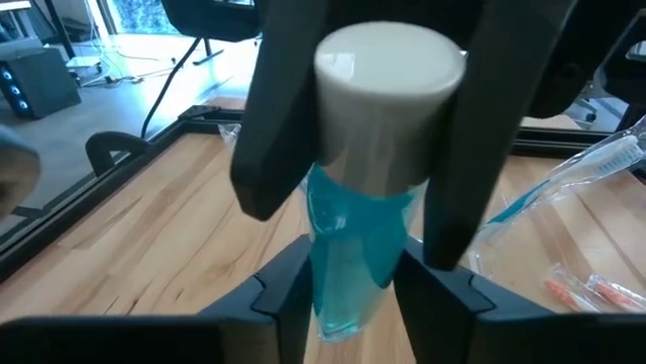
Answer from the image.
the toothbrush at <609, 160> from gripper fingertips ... 22 cm
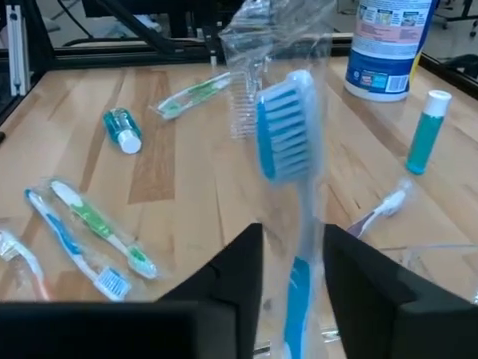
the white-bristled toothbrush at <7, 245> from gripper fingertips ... 28 cm
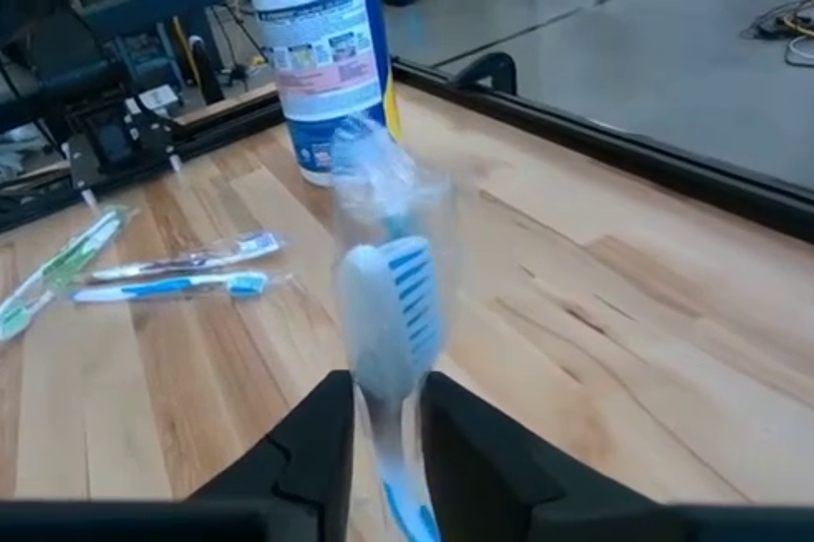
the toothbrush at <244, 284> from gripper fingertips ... 33 cm
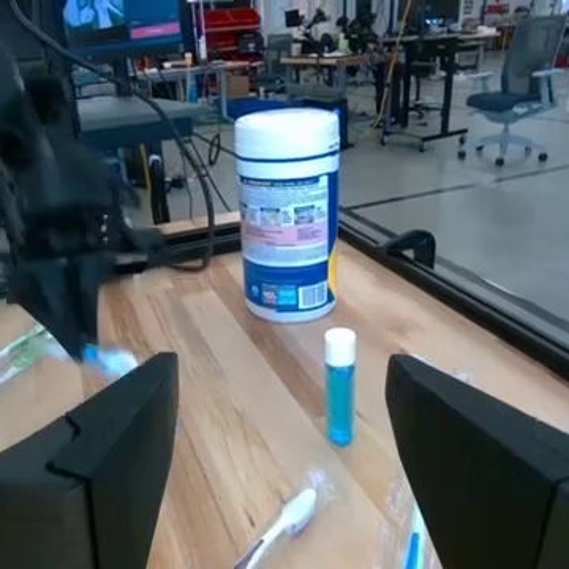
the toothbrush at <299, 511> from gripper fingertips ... 26 cm
